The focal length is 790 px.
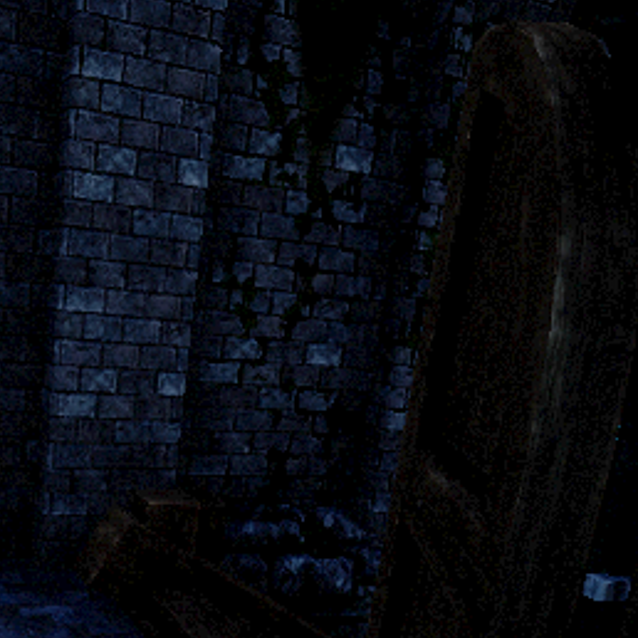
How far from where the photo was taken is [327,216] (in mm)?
6811

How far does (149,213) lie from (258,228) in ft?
3.48

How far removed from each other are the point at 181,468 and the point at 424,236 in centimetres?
271

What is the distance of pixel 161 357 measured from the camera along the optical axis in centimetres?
580

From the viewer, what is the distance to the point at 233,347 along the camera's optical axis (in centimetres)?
644

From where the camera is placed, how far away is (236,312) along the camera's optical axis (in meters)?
6.43

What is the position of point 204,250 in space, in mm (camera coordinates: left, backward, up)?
(911, -6241, 493)

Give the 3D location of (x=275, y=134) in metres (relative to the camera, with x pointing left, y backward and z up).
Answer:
(0.39, -6.49, 1.34)

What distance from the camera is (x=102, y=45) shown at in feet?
17.8

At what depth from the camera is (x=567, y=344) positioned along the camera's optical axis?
0.97 m

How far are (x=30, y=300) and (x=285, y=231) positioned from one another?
2.12 meters

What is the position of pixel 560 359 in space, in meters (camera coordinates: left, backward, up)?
(-0.26, -0.97, -0.06)

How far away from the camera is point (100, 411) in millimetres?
5564

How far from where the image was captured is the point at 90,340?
5.49 m

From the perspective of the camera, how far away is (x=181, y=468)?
627 centimetres
